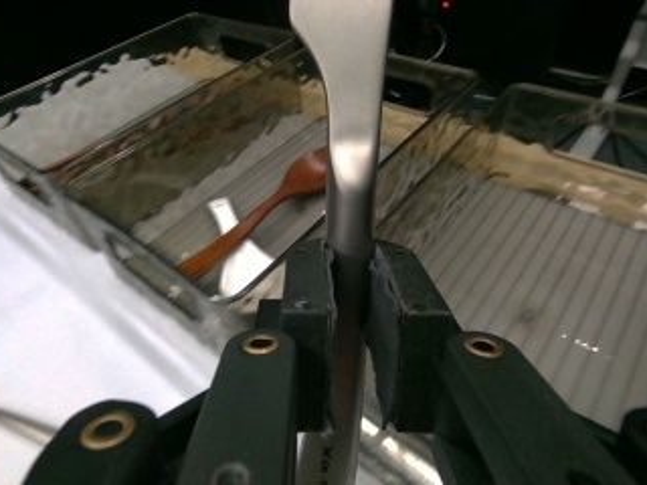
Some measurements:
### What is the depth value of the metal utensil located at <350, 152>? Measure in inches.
3.7

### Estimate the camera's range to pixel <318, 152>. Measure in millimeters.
362

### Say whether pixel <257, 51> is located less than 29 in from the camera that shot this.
Yes.

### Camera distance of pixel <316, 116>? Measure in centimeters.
43.6

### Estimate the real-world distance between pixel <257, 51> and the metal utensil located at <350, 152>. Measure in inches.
16.3

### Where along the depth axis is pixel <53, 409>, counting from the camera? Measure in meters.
0.245

